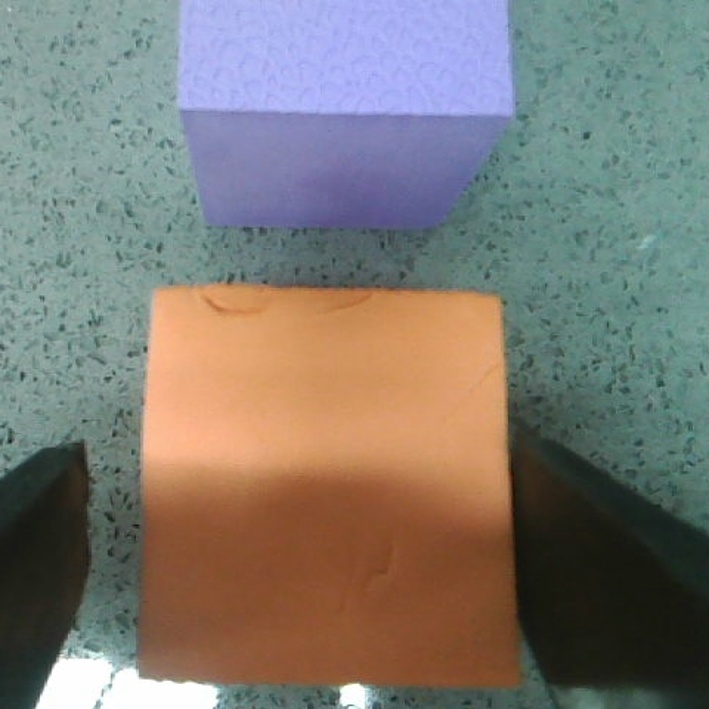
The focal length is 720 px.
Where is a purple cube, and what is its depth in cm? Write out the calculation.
Pixel: (333, 111)
Edges: (182, 114), (511, 114)
Size in the image = 511 - 182 = 329 px
True size ~ 5.9 cm
Depth = focal length * true size / size in the image = 720 * 5.9 / 329 = 12.9 cm
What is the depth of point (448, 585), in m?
0.113
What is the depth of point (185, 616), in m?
0.111
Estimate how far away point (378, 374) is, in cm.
12.2
